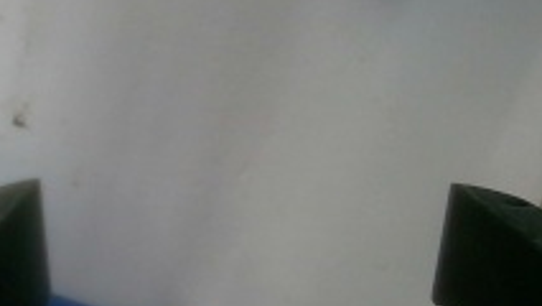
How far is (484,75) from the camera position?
273 millimetres

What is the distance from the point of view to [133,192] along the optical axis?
0.900 ft

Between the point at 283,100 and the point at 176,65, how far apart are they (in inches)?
2.14

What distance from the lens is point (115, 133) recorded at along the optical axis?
0.271 meters

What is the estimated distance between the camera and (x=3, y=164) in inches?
10.69

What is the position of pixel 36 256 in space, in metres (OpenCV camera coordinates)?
(-0.047, 0.021, 0.106)

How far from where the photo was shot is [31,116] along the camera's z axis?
0.883 ft

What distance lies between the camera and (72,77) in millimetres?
267

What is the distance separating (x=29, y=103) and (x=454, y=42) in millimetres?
205

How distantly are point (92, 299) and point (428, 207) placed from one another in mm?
177

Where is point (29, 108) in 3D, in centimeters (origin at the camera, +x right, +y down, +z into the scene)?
(-12.3, -2.3, 26.9)

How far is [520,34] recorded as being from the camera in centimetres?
27.1

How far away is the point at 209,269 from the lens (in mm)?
280

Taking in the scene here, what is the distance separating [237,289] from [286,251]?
0.032m

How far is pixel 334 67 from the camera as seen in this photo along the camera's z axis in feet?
0.886

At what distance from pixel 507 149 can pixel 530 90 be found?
2.8cm

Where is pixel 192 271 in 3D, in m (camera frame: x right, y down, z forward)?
(-0.041, 0.061, 0.280)

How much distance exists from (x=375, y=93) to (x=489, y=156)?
0.062 metres
